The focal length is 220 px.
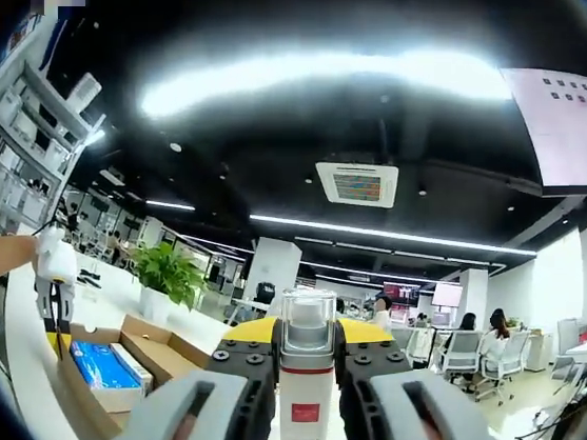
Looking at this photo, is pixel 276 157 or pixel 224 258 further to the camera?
pixel 224 258

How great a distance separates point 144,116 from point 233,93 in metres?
1.669

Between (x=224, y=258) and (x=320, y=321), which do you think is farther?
(x=224, y=258)

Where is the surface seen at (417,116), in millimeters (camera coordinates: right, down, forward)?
(1201, -1014, 1742)

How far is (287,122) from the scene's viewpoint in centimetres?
229.8

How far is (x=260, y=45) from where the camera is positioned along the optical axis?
149.6 centimetres

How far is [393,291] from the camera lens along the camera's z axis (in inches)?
122.34

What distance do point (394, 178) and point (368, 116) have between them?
806mm

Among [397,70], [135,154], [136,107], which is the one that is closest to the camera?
[397,70]

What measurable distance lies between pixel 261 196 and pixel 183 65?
100.86 inches

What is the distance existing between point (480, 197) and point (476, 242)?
1600 millimetres

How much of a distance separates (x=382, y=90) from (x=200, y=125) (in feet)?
7.361

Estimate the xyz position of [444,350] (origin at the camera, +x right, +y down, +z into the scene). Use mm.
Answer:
(1816, 1585, 1882)

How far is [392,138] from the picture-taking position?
2.090 meters

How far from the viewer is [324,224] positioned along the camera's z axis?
4.184 m

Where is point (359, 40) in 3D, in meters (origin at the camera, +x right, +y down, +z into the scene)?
(0.511, -1.422, 1.266)

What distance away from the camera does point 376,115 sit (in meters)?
1.902

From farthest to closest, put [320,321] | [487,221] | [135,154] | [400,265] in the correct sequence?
[400,265]
[135,154]
[487,221]
[320,321]

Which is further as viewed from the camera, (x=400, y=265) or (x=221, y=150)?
(x=400, y=265)

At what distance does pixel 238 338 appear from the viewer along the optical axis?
8.3 cm

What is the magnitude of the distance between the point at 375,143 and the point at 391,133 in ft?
0.771

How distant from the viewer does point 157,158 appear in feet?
11.440

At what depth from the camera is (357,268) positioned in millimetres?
4956
